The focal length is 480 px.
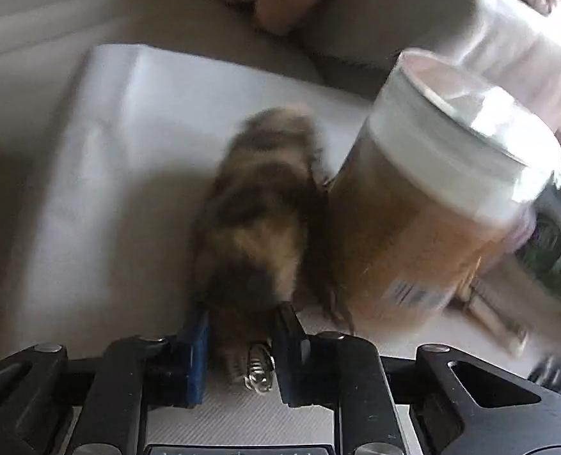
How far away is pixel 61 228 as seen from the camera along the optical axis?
177mm

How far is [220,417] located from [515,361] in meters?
0.159

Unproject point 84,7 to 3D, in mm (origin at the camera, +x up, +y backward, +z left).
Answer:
(253, -479, 223)

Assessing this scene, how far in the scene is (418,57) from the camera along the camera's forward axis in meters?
0.170

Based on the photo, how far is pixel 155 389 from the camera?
96mm

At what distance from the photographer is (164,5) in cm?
56.6

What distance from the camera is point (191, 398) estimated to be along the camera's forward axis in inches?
3.88

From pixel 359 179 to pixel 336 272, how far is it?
37 millimetres

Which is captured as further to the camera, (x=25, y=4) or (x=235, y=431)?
(x=25, y=4)

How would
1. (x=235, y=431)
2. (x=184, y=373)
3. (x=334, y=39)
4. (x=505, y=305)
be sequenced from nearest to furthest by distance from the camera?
(x=184, y=373) < (x=235, y=431) < (x=505, y=305) < (x=334, y=39)

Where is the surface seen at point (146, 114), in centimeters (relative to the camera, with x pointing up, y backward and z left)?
(6.3, -25.6, 7.4)

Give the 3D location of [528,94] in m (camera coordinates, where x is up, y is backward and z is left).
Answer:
(0.120, -0.393, -0.233)

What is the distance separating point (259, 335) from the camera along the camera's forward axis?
0.133 meters

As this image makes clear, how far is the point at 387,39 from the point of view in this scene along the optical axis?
17.22 inches

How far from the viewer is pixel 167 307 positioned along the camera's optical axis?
172 mm

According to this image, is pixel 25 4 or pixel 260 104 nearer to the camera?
pixel 260 104

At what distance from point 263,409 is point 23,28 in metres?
0.439

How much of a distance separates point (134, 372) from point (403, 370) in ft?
0.186

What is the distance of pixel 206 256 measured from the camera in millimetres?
147

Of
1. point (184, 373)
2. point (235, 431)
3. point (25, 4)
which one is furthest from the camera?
point (25, 4)

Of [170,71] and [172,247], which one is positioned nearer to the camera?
[172,247]

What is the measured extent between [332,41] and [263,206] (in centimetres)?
45.3

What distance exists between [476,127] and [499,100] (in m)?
0.049
